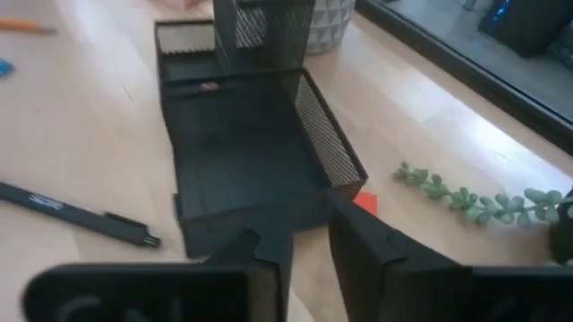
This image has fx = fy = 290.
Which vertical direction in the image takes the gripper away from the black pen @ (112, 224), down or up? up
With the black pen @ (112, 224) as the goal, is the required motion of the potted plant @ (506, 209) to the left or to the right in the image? left
